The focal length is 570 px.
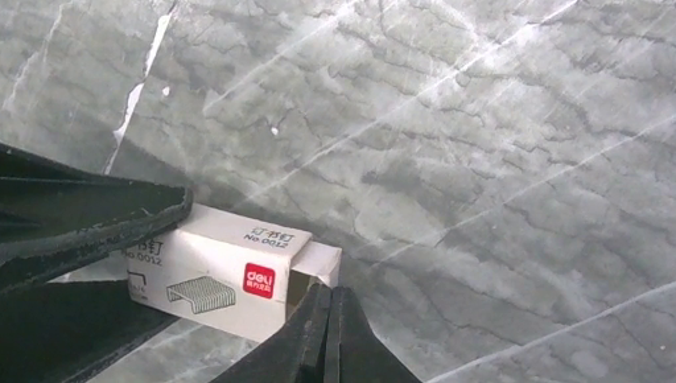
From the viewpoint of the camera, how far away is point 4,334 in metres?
0.153

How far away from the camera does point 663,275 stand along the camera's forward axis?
140 millimetres

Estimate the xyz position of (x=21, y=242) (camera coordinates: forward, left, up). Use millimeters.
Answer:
(125, 69, -11)

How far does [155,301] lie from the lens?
165mm

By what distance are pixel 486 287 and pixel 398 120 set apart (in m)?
0.052

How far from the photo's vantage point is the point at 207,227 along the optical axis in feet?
0.512

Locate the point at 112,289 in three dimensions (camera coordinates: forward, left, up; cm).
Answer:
(17.3, 6.8, -3.0)

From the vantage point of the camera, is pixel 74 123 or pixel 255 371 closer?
pixel 255 371

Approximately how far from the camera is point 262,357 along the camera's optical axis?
0.304ft

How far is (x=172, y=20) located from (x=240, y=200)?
55 millimetres

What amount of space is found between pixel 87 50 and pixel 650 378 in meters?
0.188

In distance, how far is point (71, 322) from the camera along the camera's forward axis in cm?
16.0

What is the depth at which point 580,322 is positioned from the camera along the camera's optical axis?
151mm

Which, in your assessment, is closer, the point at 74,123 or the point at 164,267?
the point at 164,267

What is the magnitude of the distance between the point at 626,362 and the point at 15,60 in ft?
0.680

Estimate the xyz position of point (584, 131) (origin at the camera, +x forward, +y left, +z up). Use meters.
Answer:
(0.136, -0.059, 0.014)

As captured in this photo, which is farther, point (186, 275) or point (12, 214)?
point (186, 275)

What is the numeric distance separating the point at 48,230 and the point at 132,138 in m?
0.056

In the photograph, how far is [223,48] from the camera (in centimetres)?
16.3

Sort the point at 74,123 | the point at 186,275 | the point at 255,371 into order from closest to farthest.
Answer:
the point at 255,371 < the point at 186,275 < the point at 74,123

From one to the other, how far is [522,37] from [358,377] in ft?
0.299

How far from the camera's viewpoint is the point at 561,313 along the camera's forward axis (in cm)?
15.2

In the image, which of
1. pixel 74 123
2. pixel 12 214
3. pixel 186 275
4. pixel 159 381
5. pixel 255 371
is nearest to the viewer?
pixel 255 371
